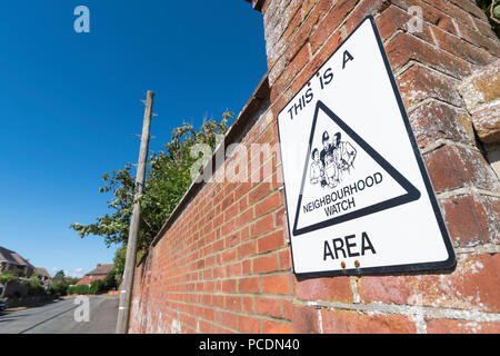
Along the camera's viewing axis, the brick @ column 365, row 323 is 22.2 in out.
